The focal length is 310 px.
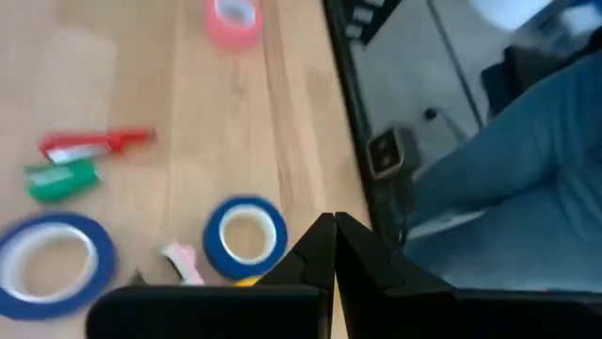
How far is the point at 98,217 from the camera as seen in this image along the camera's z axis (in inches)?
8.65

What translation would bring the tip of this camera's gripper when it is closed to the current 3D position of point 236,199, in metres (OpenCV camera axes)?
(-0.064, 0.003, 0.137)

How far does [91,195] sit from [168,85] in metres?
0.120

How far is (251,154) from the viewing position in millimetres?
292

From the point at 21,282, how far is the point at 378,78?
5.992 feet

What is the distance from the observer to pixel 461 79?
219.3 centimetres

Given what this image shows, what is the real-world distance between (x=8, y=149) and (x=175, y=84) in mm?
133

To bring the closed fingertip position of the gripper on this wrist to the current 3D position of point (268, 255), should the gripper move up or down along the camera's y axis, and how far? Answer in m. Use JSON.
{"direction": "down", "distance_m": 0.046}

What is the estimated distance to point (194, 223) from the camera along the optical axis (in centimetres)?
24.6

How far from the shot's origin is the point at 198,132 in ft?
0.914

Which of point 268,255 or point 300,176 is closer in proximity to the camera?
point 268,255

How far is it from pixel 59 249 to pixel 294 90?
0.257m

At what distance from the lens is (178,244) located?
234 mm

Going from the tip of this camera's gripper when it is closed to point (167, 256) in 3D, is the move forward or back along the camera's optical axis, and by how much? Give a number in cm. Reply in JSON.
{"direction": "forward", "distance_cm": 11.3}

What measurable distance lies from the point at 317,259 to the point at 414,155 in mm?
264

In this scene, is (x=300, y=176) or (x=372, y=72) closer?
(x=300, y=176)

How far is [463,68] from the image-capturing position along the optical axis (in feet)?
7.460

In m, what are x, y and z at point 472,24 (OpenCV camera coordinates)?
(1.506, -1.322, 2.688)

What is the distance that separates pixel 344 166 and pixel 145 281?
215 millimetres

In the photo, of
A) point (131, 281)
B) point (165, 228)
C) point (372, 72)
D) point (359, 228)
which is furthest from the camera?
point (372, 72)

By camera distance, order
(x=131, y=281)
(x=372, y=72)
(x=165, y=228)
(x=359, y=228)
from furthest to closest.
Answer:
(x=372, y=72), (x=165, y=228), (x=131, y=281), (x=359, y=228)

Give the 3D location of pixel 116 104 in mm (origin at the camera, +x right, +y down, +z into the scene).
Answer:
(-160, -57, 257)

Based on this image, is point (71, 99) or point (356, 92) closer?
point (71, 99)

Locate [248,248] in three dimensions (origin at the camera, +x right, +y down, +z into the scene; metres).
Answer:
(-0.046, 0.063, 0.255)

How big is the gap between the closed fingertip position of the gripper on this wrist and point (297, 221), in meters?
0.178

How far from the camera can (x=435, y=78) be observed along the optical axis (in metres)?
2.055

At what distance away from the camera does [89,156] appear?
0.224m
